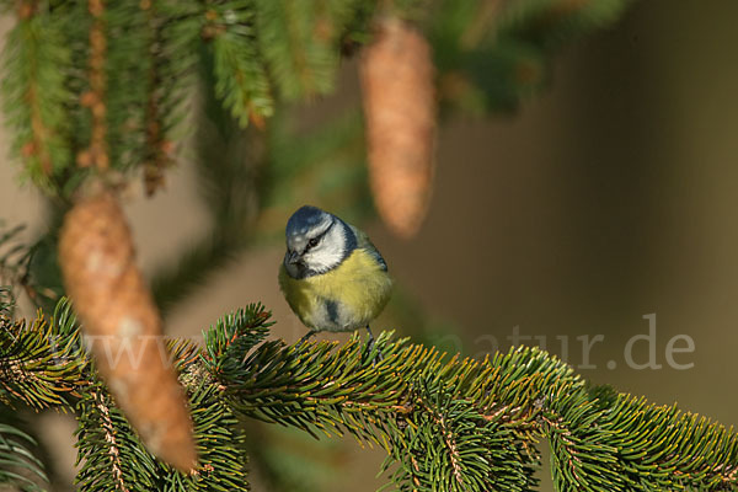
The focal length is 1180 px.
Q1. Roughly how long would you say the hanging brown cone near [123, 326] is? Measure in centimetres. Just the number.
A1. 10.9

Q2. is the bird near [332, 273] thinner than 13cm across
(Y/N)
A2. Y

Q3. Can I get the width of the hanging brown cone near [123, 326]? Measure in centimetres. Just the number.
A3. 2.8

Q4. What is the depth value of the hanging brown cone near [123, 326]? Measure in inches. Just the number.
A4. 17.4

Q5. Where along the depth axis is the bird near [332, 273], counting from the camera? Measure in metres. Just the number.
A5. 0.646

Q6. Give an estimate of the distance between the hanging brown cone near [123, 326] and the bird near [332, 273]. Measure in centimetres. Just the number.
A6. 21.6

